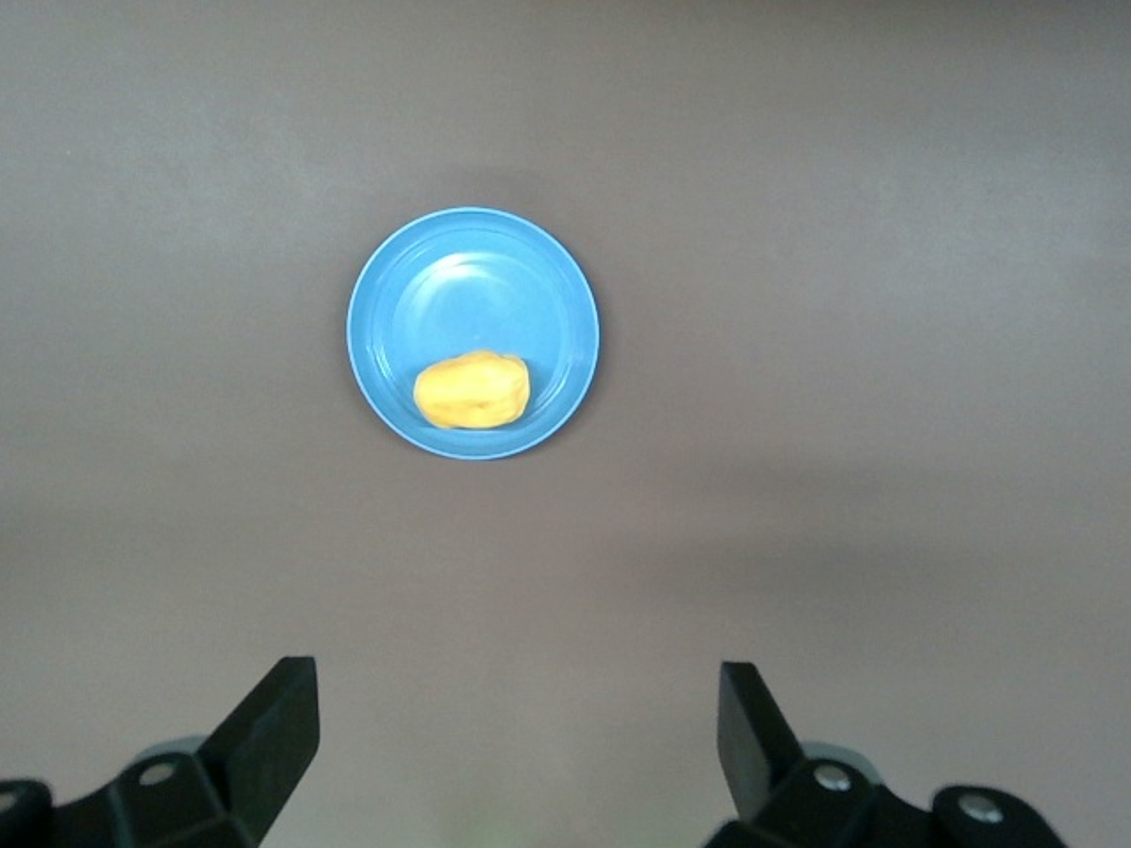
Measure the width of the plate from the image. approximately 19.9 cm
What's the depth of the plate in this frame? approximately 54.9 cm
